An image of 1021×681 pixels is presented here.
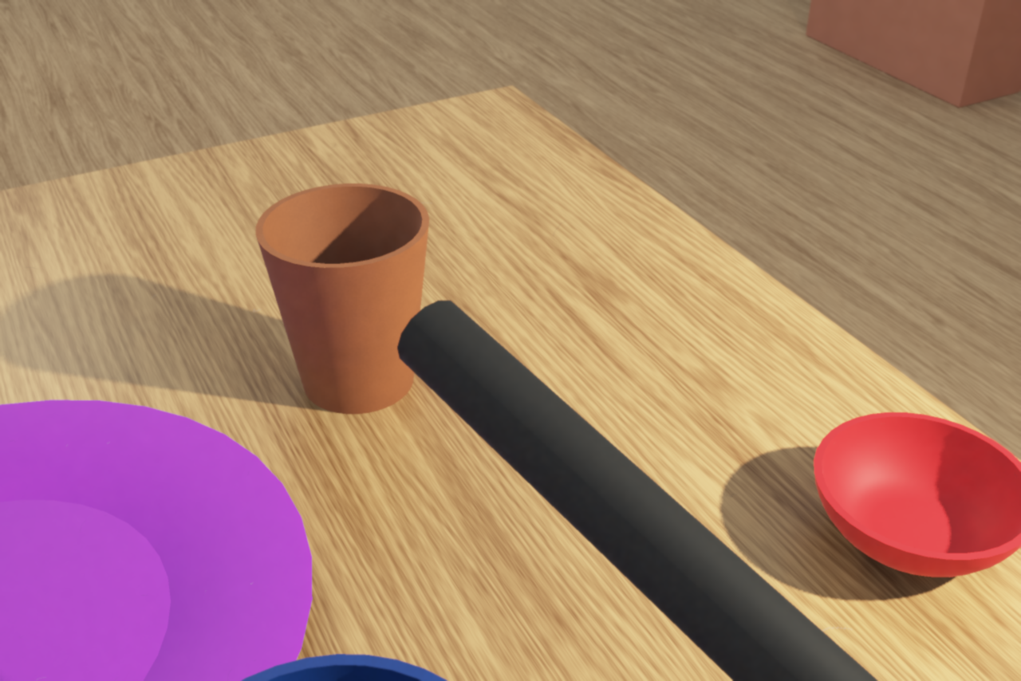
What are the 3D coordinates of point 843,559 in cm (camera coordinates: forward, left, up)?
(42.6, -12.6, -8.3)

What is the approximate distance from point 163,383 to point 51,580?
125mm

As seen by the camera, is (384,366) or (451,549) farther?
(384,366)

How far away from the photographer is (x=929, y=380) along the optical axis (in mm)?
1623

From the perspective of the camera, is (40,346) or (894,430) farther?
(40,346)

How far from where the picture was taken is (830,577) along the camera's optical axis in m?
0.418

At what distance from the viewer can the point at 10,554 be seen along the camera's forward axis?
42.4cm

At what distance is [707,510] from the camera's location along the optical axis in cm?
44.8

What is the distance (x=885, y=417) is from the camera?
1.482 feet

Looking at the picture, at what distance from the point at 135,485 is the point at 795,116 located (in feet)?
7.046

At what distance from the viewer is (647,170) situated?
2.179 meters

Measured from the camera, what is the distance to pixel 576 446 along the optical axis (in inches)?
10.79

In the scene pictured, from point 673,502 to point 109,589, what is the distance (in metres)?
0.239

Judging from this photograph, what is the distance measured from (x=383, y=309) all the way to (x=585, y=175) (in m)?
0.261

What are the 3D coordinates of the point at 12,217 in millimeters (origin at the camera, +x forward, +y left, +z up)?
(648, 287, 71)

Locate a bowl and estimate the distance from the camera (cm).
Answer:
(921,493), 45.0 cm

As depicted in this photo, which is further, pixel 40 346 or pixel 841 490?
pixel 40 346

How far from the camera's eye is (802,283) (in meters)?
1.840
